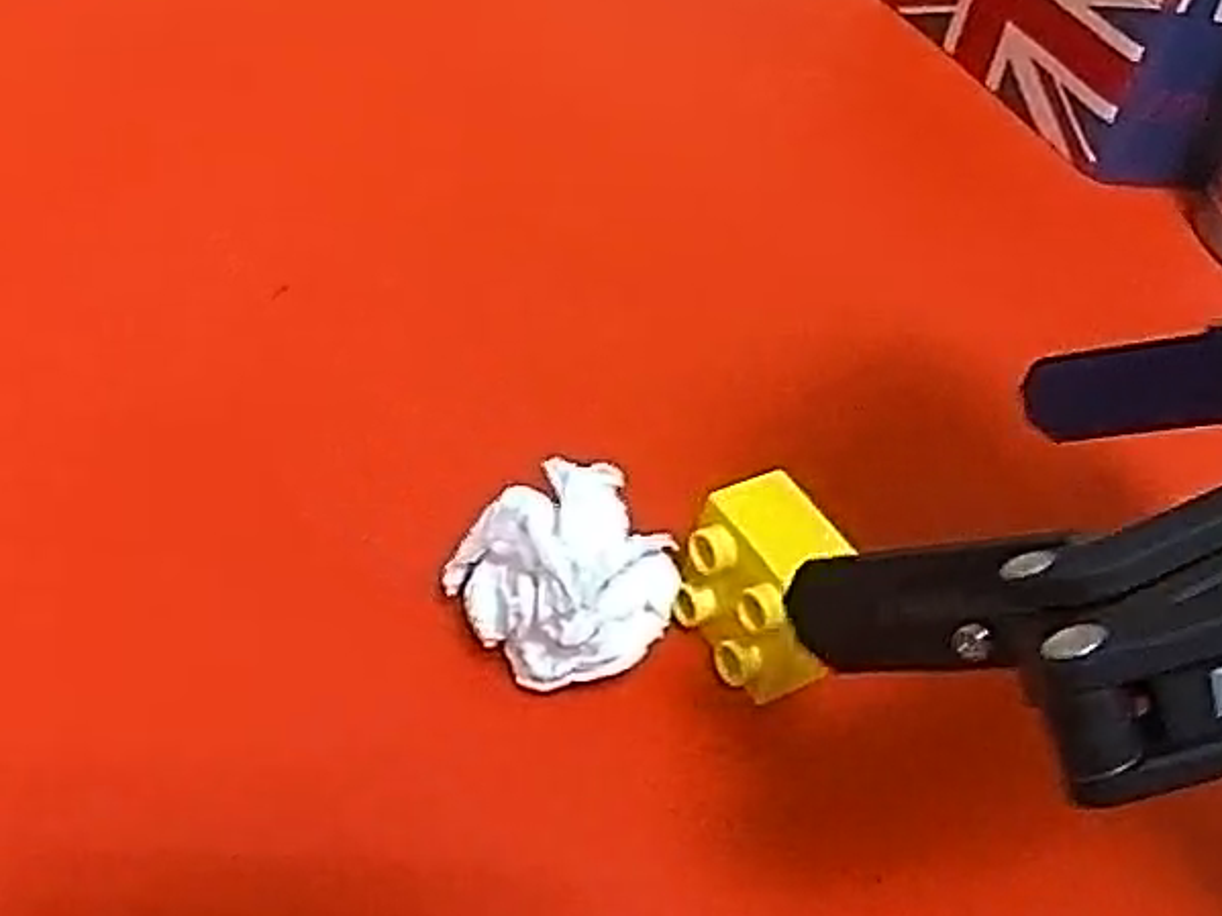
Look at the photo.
### Suppose an object were set at the exact midpoint of the yellow toy brick near <757, 529> and the white tissue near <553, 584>. Would it show up right of the yellow toy brick near <757, 529> in the image?
no

### If the image's left-right axis were kept as is, which side of the yellow toy brick near <757, 529> would the white tissue be on: right or left?
left

### Want the Union Jack tissue box near <1133, 41> closer to the image centre? Push it from which side, right or left?
right

